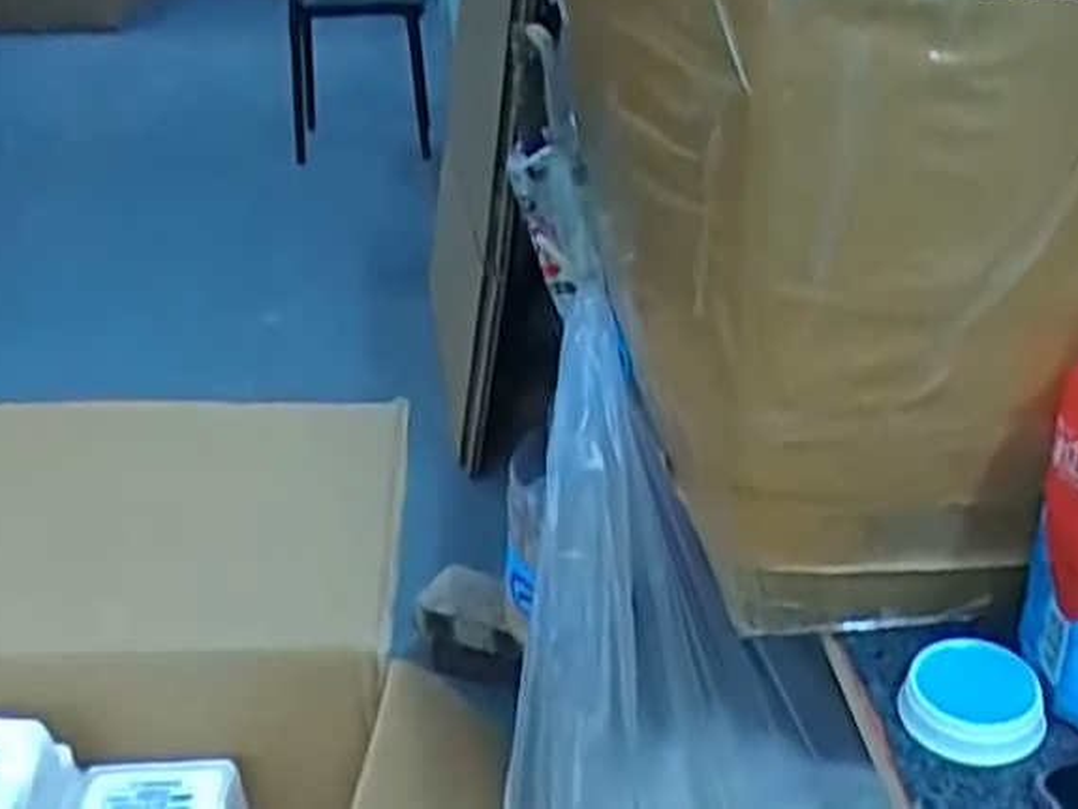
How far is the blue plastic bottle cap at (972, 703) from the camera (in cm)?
53.1
